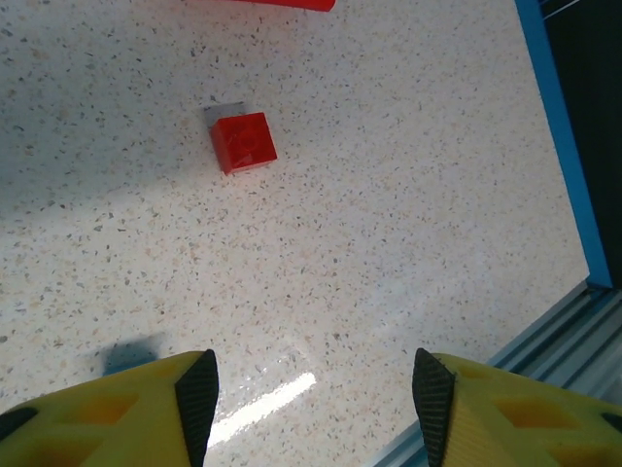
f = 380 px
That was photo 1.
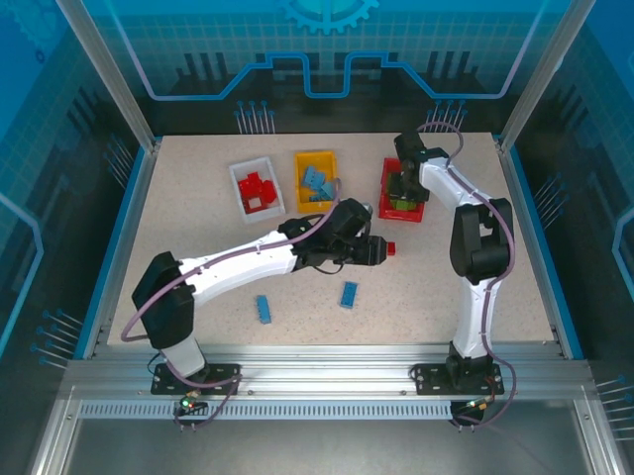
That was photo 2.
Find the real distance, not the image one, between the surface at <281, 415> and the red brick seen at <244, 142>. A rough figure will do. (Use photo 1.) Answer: About 18 centimetres
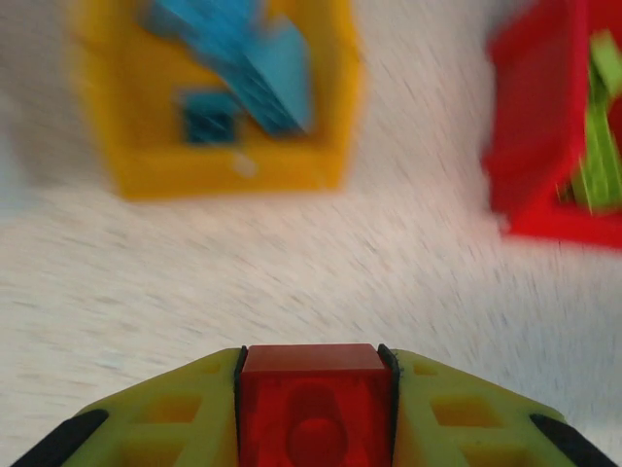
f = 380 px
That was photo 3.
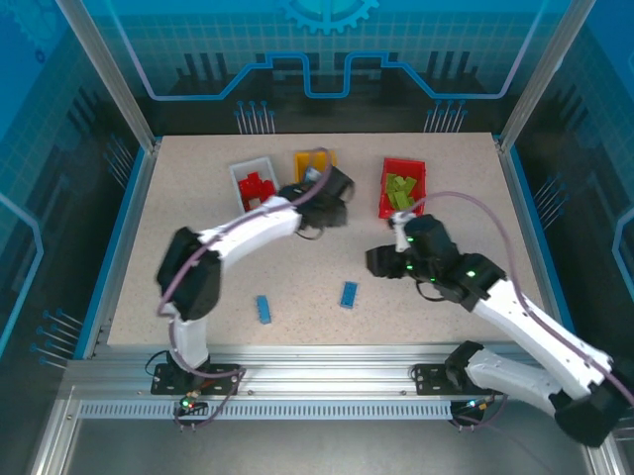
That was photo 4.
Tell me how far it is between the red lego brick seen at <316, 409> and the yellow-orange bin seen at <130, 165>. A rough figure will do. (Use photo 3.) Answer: About 15 centimetres
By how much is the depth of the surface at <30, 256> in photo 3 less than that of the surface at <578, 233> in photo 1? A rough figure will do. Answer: 27 centimetres
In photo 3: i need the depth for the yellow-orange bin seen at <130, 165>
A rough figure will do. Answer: About 18 centimetres
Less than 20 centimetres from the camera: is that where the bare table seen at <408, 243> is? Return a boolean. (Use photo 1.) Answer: False
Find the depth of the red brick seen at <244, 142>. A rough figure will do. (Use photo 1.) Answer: About 24 centimetres
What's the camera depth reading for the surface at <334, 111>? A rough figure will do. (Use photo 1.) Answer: About 30 centimetres
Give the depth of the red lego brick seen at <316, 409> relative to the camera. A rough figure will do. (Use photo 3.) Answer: About 8 centimetres
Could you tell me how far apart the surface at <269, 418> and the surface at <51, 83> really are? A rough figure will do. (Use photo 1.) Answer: About 24 centimetres
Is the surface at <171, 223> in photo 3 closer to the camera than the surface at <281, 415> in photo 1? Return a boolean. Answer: True
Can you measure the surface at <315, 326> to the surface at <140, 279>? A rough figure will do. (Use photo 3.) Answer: About 11 centimetres
